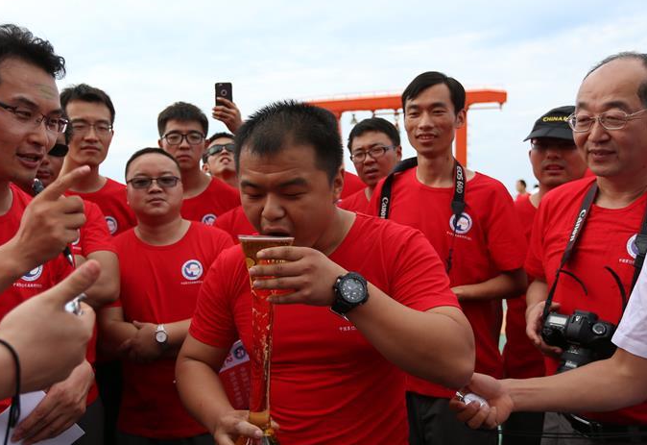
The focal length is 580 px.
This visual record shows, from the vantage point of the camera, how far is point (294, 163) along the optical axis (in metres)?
1.80

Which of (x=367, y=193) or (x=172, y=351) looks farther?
(x=367, y=193)

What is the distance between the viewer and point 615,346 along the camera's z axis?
225 centimetres

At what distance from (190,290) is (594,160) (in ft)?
6.97

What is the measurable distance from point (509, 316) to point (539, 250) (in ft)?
3.02

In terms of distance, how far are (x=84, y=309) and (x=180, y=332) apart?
1.78 meters

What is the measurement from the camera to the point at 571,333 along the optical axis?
2294 millimetres

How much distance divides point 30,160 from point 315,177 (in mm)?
1020

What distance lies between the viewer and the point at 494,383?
2.02m

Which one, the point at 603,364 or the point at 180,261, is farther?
the point at 180,261

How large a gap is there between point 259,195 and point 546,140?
3.01 metres

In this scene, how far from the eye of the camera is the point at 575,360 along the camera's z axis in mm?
2262

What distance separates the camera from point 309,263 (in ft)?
5.06

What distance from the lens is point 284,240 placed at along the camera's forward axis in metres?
1.53

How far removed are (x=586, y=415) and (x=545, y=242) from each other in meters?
0.86

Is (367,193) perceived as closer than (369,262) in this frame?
No

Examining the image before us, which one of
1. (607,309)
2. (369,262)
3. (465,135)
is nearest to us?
(369,262)

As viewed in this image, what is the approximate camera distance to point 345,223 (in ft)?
6.61

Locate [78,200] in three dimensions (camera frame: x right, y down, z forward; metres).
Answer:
(-0.72, -0.07, 1.67)

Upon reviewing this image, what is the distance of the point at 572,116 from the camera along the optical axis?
8.82 ft

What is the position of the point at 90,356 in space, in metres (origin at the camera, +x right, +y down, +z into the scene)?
(-1.12, 0.64, 2.73)

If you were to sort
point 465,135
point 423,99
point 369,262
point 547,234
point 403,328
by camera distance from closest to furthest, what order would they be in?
point 403,328 → point 369,262 → point 547,234 → point 423,99 → point 465,135

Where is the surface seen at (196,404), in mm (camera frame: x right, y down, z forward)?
(-415, 591, 1863)
